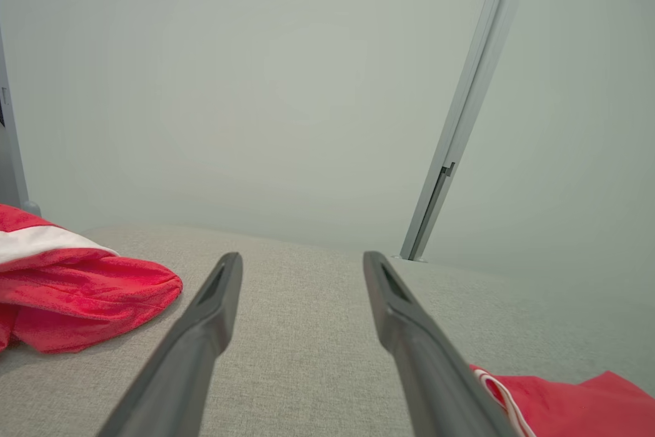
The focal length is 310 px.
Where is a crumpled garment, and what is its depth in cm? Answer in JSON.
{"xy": [22, 288], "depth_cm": 21.0}
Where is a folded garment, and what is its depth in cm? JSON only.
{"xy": [590, 406], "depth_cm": 22.3}
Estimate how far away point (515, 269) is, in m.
0.845
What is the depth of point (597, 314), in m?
0.447
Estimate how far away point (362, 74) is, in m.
0.636
